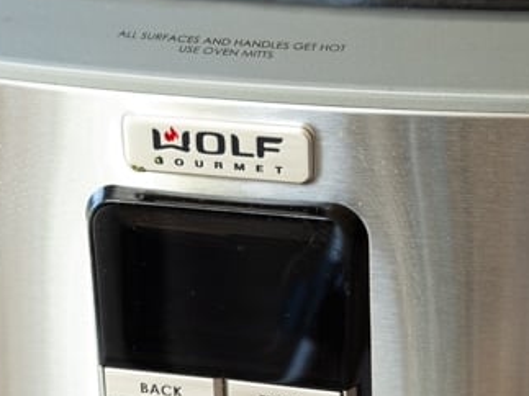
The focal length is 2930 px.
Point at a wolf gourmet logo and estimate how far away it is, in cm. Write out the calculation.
Pixel: (218, 149)
Edges: (123, 141), (311, 157)
Apparent span = sqrt((311 - 123)^2 + (157 - 141)^2) = 189 px
Physical span: about 6.2 cm
Depth = focal length * physical span / apparent span = 2930 * 6.2 / 189 = 96.1 cm
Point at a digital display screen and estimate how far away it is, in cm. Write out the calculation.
Pixel: (231, 292)
Edges: (94, 269), (366, 311)
Apparent span = sqrt((366 - 94)^2 + (311 - 269)^2) = 275 px
Physical span: about 9.3 cm
Depth = focal length * physical span / apparent span = 2930 * 9.3 / 275 = 99.1 cm
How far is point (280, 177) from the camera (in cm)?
95.9
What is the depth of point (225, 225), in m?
0.974
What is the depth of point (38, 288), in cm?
101.3
